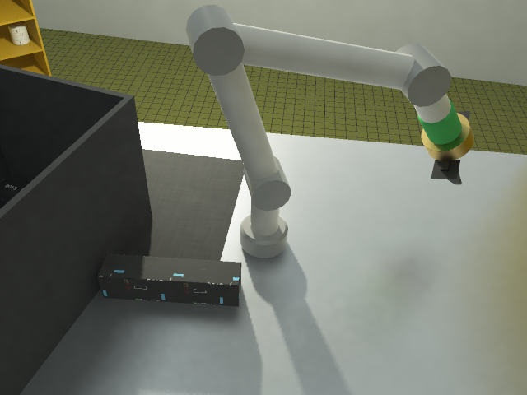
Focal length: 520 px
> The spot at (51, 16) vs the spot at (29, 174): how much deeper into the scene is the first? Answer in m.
Something like 2.45 metres.
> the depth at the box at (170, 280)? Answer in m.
0.66 metres.
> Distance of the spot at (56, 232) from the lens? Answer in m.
The depth is 0.57 metres.
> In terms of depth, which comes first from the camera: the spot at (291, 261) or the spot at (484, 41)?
It's the spot at (291, 261).
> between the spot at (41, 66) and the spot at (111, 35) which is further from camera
The spot at (111, 35) is more distant.
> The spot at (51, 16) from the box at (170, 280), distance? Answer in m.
About 3.14 metres.
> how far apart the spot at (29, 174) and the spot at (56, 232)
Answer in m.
Around 0.30 metres, point to point.
